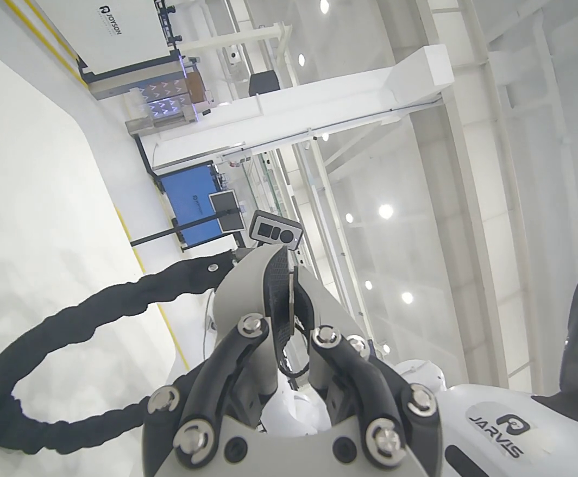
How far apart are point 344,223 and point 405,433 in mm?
5588

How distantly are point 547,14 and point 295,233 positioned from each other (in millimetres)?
4911

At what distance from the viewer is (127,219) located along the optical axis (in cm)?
272.3

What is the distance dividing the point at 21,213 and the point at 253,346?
1.304 feet

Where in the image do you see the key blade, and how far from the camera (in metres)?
(291, 296), 0.119 metres

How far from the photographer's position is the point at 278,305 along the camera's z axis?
4.44 inches

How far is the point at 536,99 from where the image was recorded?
3328mm

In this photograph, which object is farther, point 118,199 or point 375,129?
point 375,129

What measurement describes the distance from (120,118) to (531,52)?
5584 millimetres

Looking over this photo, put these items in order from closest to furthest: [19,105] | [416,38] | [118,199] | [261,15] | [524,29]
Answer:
[19,105], [118,199], [524,29], [416,38], [261,15]

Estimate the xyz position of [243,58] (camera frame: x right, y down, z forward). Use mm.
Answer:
(-801, -3126, 4736)

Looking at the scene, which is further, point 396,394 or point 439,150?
point 439,150

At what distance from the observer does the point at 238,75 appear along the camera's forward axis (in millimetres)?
4752

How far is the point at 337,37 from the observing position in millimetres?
4587

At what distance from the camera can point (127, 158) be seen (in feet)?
11.125

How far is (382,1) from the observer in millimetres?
4065

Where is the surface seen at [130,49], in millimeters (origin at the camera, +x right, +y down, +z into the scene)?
(-1618, -1933, 2716)

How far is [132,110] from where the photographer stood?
12.948 ft
